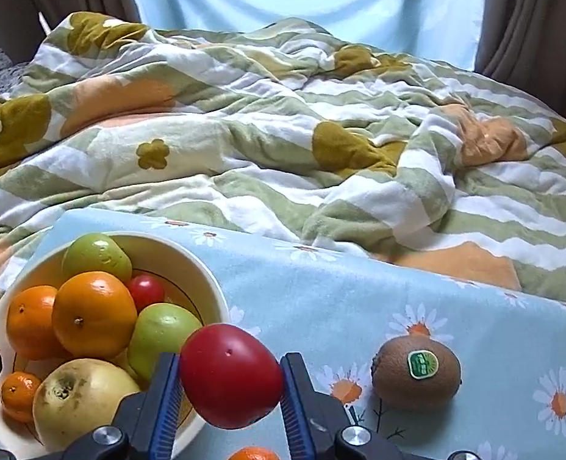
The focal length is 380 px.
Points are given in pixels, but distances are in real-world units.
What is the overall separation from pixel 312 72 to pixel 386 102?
22.4 cm

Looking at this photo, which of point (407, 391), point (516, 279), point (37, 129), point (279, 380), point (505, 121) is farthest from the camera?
point (505, 121)

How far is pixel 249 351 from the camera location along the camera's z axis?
0.105 meters

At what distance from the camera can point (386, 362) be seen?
0.733 ft

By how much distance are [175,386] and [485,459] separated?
235 millimetres

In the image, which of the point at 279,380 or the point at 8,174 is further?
the point at 8,174

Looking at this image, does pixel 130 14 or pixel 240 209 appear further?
pixel 130 14

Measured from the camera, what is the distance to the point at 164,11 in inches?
51.67

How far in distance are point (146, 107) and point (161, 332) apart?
69.6 centimetres

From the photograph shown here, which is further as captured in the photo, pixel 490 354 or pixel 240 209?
pixel 240 209

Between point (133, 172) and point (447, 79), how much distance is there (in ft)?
2.889

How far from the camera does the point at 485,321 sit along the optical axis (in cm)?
27.4

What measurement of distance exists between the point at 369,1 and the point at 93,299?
1.381 m

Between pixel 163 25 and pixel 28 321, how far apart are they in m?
1.516

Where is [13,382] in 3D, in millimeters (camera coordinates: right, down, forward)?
(-181, 101, 190)

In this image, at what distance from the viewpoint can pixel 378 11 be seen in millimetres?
1187

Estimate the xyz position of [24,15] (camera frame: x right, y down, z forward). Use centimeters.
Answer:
(-98.0, -91.8, 106.3)

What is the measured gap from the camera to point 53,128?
0.701 meters

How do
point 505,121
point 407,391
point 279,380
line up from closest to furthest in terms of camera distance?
point 279,380, point 407,391, point 505,121

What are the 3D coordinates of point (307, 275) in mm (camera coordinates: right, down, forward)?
(20, 37, 304)

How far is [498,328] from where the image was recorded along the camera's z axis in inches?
10.63

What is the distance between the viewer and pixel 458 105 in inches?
30.85

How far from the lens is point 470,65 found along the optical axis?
4.099ft
